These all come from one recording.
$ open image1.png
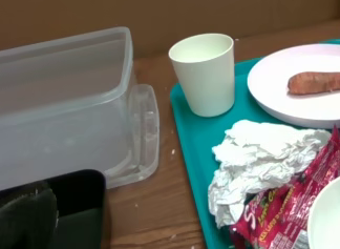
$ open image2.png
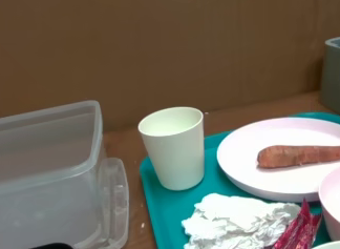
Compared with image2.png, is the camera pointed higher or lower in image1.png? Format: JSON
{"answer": "lower"}
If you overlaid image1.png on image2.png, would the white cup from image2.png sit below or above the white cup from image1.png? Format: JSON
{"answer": "below"}
